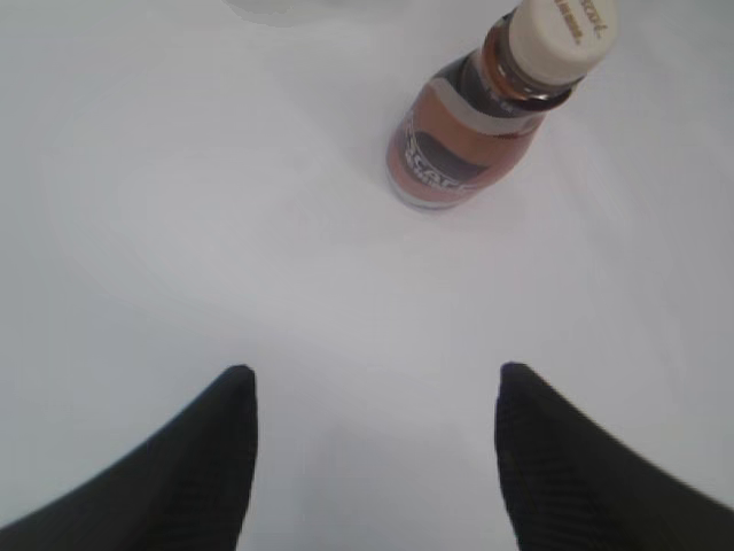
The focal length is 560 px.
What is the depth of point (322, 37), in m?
0.328
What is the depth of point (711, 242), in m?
0.356
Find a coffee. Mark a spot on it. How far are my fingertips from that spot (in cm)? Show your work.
Where the fingertips would meet: pixel (378, 406), depth ≈ 12.0 cm
Coffee: pixel (483, 127), depth ≈ 22.3 cm
Forward = object depth − fingertip depth = 22.3 − 12.0 = 10.3 cm
Right of the fingertips ≈ 4.3 cm
Down from the fingertips ≈ -8.3 cm
Straight-line distance = √(forward² + right² + down²) = √(10.3² + 4.3² + (-8.3)²) = 13.9 cm
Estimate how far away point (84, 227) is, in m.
0.290
